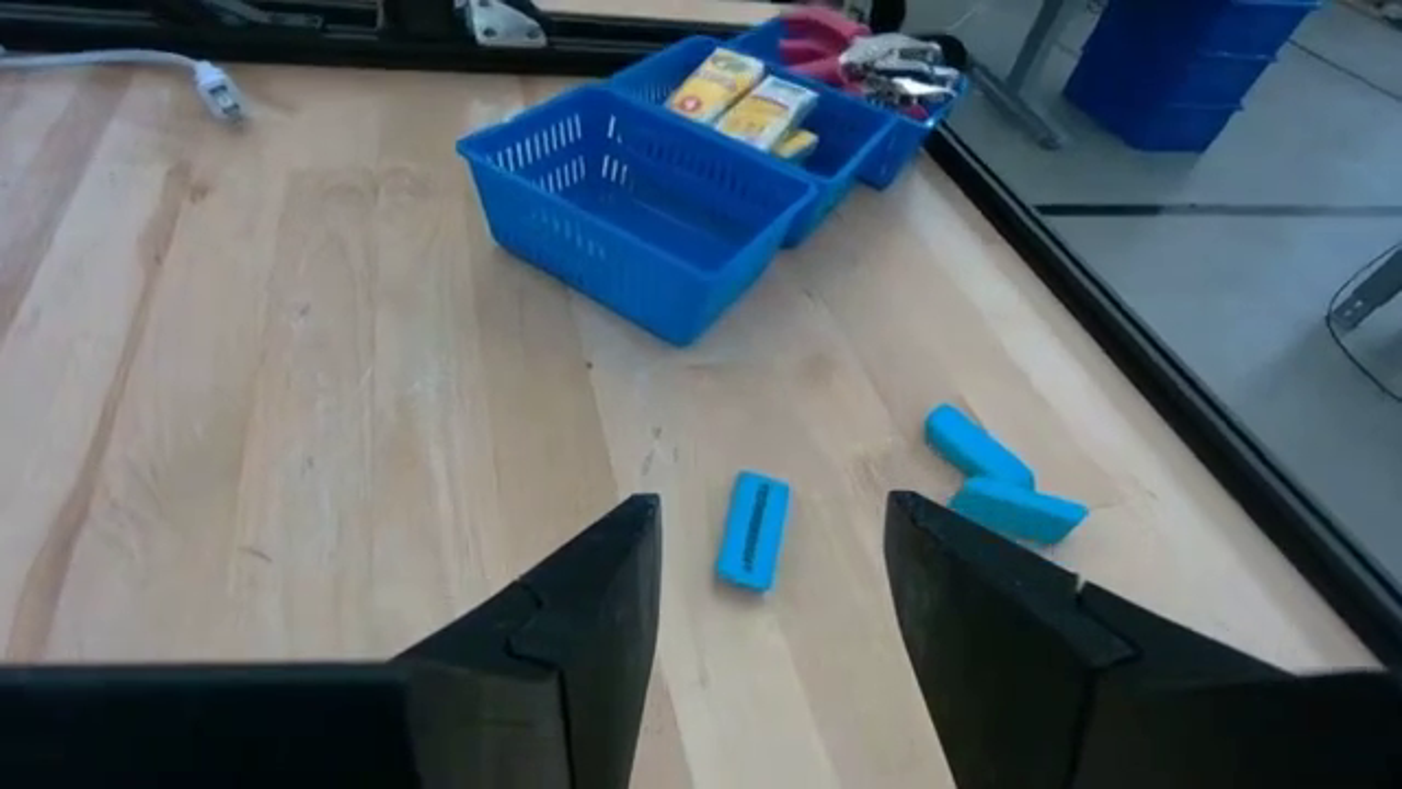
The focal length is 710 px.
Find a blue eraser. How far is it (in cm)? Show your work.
Location: (748, 562)
Endpoints: (725, 525), (780, 536)
Size in the image = sqrt((780 - 725)^2 + (536 - 525)^2) = 56 px
Real size: about 2.2 cm
Depth = focal length * real size / size in the image = 710 * 2.2 / 56 = 27.9 cm
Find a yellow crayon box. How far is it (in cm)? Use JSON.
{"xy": [728, 75], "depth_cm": 45.2}
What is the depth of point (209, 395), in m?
0.288
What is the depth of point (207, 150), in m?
0.399
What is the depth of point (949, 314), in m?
0.413
